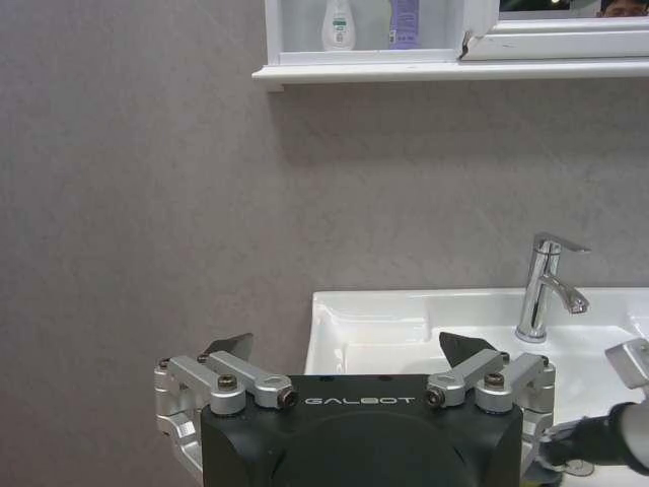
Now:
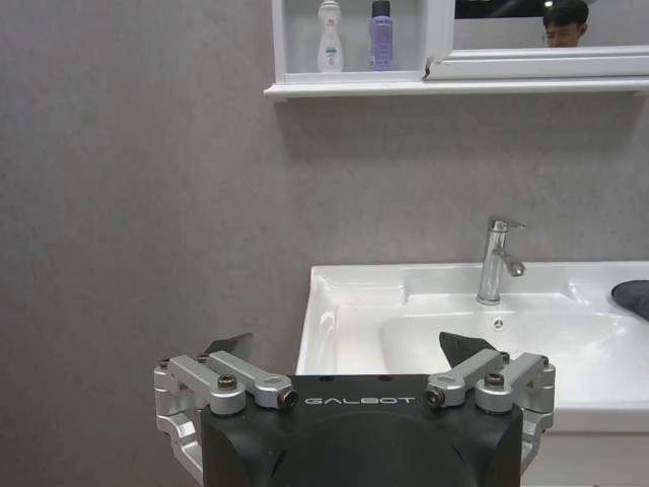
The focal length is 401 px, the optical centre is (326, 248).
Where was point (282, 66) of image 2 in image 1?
[276, 43]
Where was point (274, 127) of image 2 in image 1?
[267, 122]
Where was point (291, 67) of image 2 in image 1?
[288, 44]
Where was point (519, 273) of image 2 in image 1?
[581, 310]
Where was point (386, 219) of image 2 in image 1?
[405, 236]
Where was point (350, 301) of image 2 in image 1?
[361, 338]
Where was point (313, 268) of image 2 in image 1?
[316, 295]
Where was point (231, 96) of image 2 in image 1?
[214, 84]
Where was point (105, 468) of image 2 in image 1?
out of view
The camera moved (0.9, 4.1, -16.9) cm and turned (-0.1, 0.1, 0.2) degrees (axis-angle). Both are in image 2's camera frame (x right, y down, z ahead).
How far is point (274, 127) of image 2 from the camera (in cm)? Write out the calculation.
Match in image 1: (267, 122)
Lens distortion: small
With the camera's turn undone = (267, 122) rotated by (0.1, -0.1, -0.2) degrees = (266, 121)
Shift in x = 266 - 274 = -8 px, too small to triangulate
Estimated depth ≈ 86.9 cm
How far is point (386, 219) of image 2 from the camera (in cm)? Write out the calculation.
Match in image 1: (405, 236)
Lens distortion: small
With the camera's turn undone = (405, 236) rotated by (0.1, -0.1, -0.2) degrees = (404, 235)
Shift in x = 404 - 386 = 18 px
Pixels from centre = 404 - 326 = 78 px
Depth = (focal length × move right - pixels from centre × move ahead) / shift = (401 × 0.9 - 78 × (-16.9)) / 18 = (360.9 - (-1318.2)) / 18 = 1679.1 / 18 = 93.3 cm
